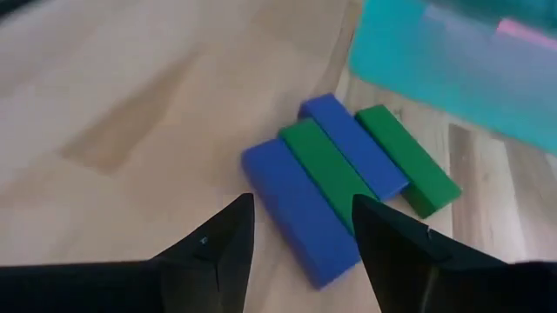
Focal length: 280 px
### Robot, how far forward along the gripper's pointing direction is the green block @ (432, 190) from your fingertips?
44 millimetres

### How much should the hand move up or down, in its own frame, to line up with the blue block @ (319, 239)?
25 millimetres down

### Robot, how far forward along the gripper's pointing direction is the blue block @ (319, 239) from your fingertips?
12 millimetres

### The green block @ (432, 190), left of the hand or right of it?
right

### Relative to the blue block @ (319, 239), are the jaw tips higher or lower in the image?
higher

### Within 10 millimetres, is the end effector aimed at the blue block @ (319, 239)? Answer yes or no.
no

